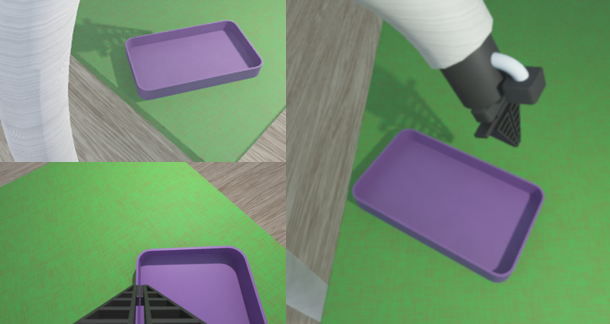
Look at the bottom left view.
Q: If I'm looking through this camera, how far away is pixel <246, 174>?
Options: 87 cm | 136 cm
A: 136 cm
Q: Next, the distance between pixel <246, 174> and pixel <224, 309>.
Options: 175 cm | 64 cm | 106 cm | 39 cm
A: 175 cm
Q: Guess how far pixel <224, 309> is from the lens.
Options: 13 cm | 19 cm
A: 19 cm
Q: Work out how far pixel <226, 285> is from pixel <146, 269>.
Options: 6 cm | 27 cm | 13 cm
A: 13 cm
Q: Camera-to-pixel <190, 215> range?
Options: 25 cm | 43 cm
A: 25 cm
